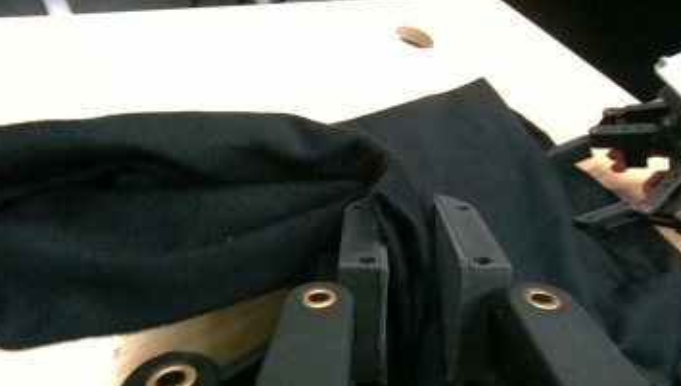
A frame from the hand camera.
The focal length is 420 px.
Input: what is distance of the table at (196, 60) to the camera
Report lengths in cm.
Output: Roughly 35.7 centimeters.
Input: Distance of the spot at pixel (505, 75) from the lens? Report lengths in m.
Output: About 0.473 meters from the camera.
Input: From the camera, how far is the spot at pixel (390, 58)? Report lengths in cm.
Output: The spot at pixel (390, 58) sits about 43.6 centimeters away.
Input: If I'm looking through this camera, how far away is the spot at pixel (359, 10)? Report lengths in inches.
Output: About 19.4 inches from the camera.
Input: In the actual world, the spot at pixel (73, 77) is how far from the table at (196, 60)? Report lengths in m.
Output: Just about 0.090 meters.
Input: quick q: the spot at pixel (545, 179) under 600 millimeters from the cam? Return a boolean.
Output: true
